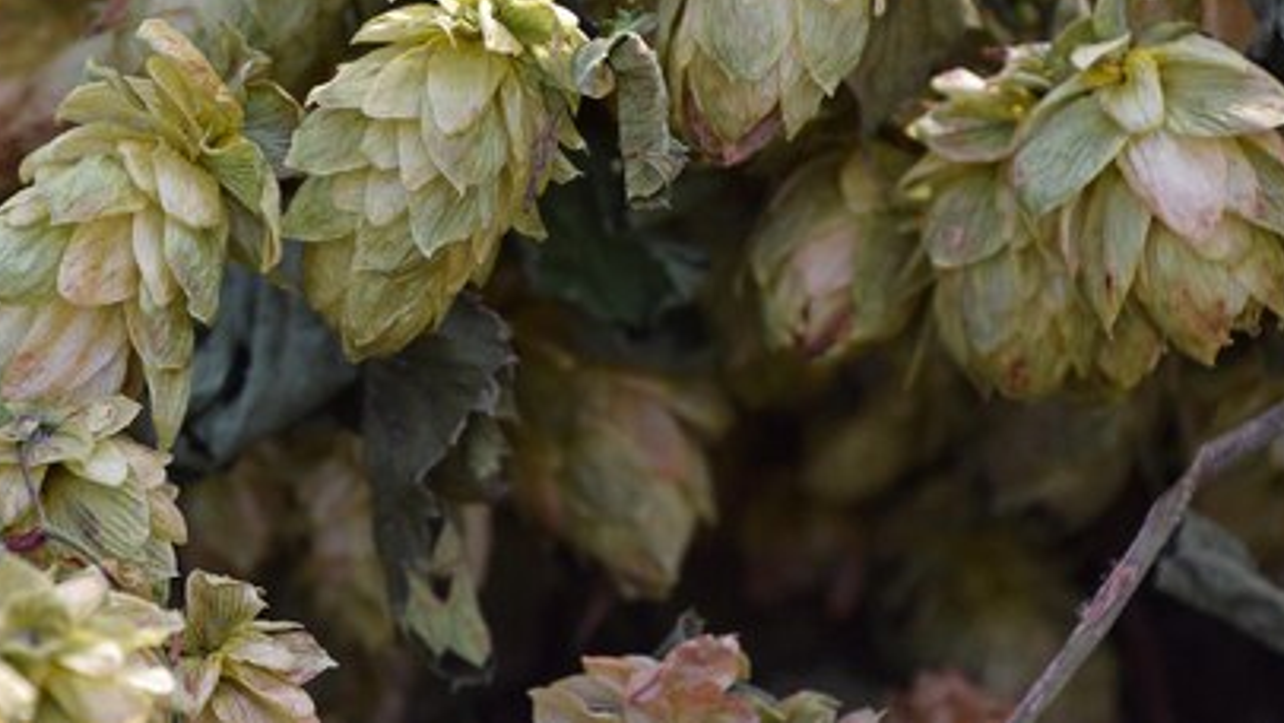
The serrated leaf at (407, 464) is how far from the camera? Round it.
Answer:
47 cm
